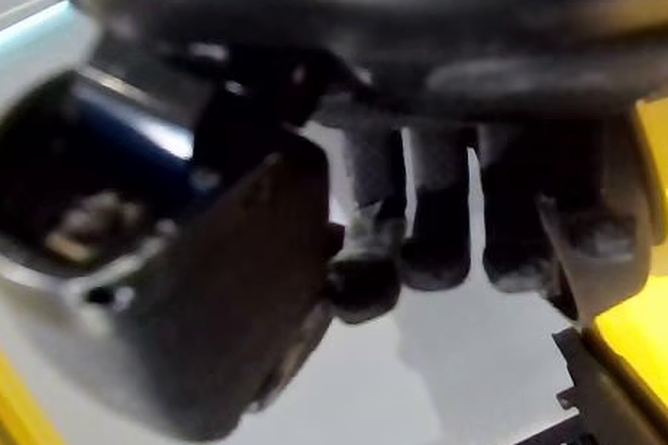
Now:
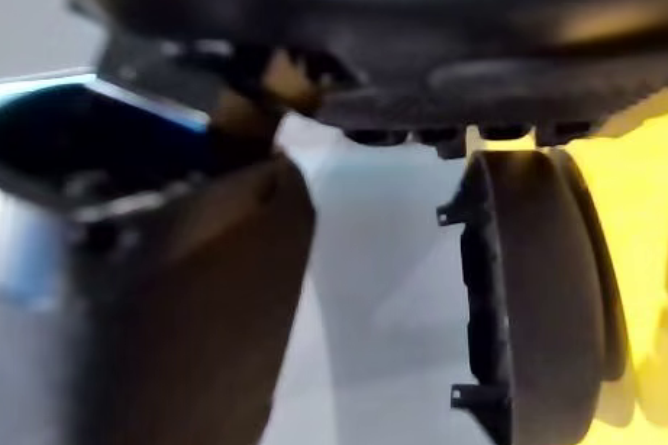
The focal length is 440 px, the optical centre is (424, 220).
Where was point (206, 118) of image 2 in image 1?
moved
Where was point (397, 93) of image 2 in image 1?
on the gripper
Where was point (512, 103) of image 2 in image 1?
on the gripper
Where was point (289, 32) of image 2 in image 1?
on the gripper
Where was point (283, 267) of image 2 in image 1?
on the gripper
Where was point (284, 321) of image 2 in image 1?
on the gripper
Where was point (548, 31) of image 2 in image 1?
on the gripper
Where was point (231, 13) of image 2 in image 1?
on the gripper
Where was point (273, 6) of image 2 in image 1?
on the gripper
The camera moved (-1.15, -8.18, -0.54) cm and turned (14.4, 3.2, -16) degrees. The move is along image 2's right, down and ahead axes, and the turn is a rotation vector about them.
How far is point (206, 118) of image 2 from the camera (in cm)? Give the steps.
Match in image 1: it moved, so can't triangulate
Depth ≈ 5.3 cm
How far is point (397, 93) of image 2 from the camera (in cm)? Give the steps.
Match in image 1: it moves with the camera, so can't triangulate
Depth ≈ 6.5 cm
